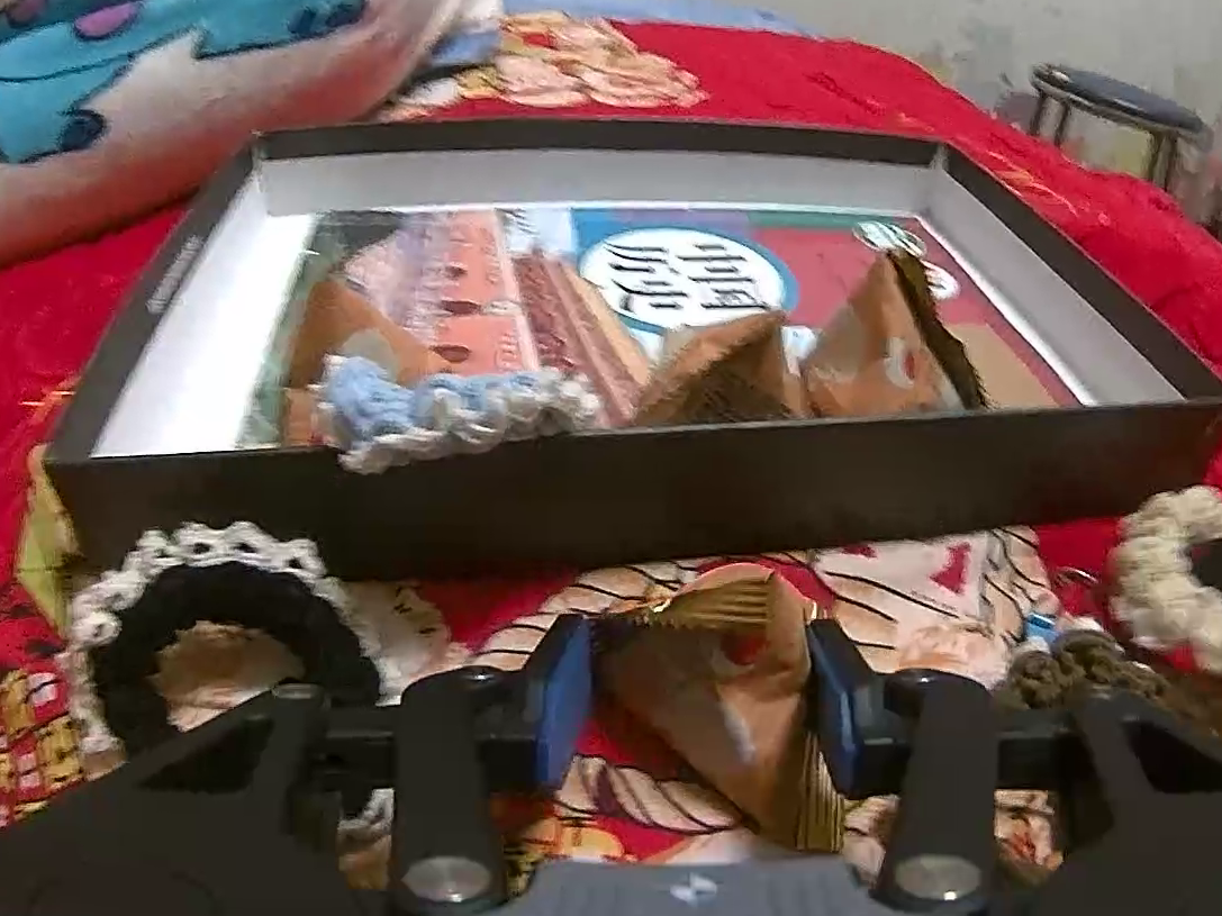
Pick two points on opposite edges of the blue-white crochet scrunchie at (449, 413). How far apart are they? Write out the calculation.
True span ≈ 5.7 cm
Opposite edges: (317, 415), (596, 415)
Span in the image = 596 - 317 = 279 px
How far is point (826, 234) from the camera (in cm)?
34.2
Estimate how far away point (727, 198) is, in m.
0.362
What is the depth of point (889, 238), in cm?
34.8
